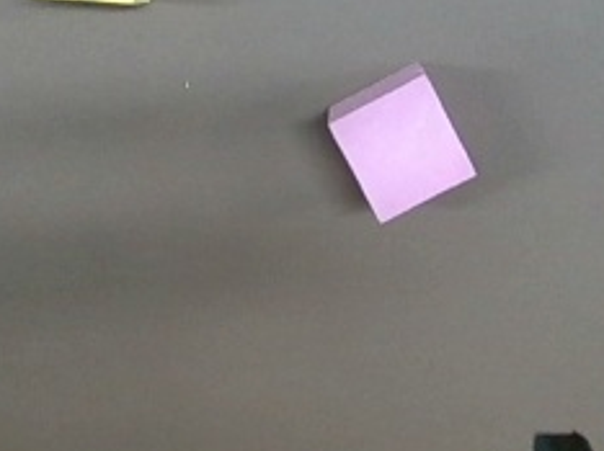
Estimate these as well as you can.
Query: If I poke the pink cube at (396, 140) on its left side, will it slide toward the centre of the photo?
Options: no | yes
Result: no
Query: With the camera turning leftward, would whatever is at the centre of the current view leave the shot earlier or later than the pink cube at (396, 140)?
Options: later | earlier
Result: later
